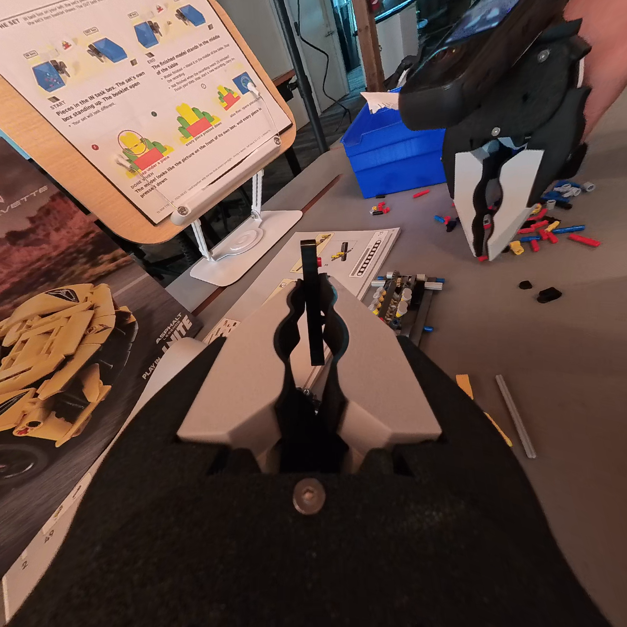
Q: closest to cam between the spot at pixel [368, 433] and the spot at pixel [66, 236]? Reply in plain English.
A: Closer: the spot at pixel [368, 433]
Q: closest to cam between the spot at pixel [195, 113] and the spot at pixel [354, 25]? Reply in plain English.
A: Closer: the spot at pixel [195, 113]
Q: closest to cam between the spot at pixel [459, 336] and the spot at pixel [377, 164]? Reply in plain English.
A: Closer: the spot at pixel [459, 336]
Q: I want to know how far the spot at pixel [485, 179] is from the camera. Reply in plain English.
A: Close to 227 millimetres.
